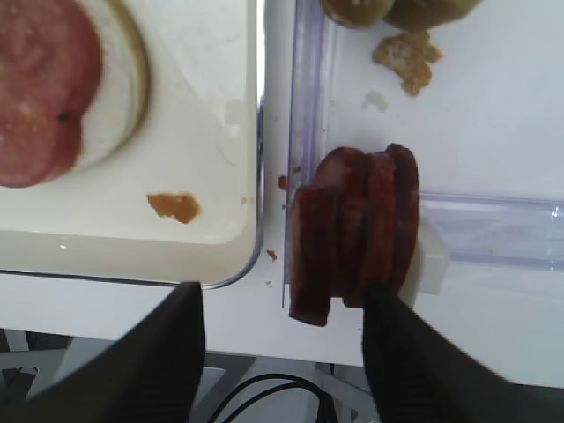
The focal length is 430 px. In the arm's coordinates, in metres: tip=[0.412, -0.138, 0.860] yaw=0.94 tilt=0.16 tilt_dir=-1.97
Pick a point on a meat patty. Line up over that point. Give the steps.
Meat patty: at (314, 209)
Spot straight below the gripper: (292, 280)
Offset right in the image ~ 0.006 m
Offset up in the image ~ 0.021 m
Image right, in the arm's axes = (cos(yaw), sin(yaw)) = (cos(0.94), sin(0.94)) = (0.590, 0.808)
Image up, in the arm's axes = (-sin(yaw), cos(yaw)) = (-0.808, 0.590)
Move = offset right * image right + offset up * image up = 0.006 * (0.590, 0.808) + 0.021 * (-0.808, 0.590) = (-0.013, 0.017) m
Goal = tip + move = (0.412, -0.138) + (-0.013, 0.017) = (0.399, -0.121) m
Length of the move = sqrt((-0.013)**2 + 0.017**2) = 0.021 m
Lined up before the move (within 0.02 m)? 0.021 >= 0.02, so no
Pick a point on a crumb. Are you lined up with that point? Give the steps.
Crumb: at (406, 53)
Spot straight below the gripper: (292, 280)
Offset right in the image ~ 0.037 m
Offset up in the image ~ 0.062 m
Image right, in the arm's axes = (cos(yaw), sin(yaw)) = (cos(0.94), sin(0.94)) = (0.590, 0.808)
Image up, in the arm's axes = (-sin(yaw), cos(yaw)) = (-0.808, 0.590)
Move = offset right * image right + offset up * image up = 0.037 * (0.590, 0.808) + 0.062 * (-0.808, 0.590) = (-0.028, 0.066) m
Goal = tip + move = (0.412, -0.138) + (-0.028, 0.066) = (0.384, -0.072) m
Length of the move = sqrt((-0.028)**2 + 0.066**2) = 0.072 m
Lined up (within 0.02 m)? 0.072 >= 0.02, so no
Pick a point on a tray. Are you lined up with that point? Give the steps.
Tray: at (86, 224)
Spot straight below the gripper: (292, 280)
Offset right in the image ~ -0.115 m
Offset up in the image ~ -0.024 m, ignoring height (the point only appears above the landing spot because of the viewpoint)
Image right, in the arm's axes = (cos(yaw), sin(yaw)) = (cos(0.94), sin(0.94)) = (0.590, 0.808)
Image up, in the arm's axes = (-sin(yaw), cos(yaw)) = (-0.808, 0.590)
Move = offset right * image right + offset up * image up = -0.115 * (0.590, 0.808) + (-0.024) * (-0.808, 0.590) = (-0.048, -0.107) m
Goal = tip + move = (0.412, -0.138) + (-0.048, -0.107) = (0.364, -0.245) m
Length of the move = sqrt((-0.048)**2 + (-0.107)**2) = 0.117 m
Lined up (within 0.02 m)? 0.117 >= 0.02, so no
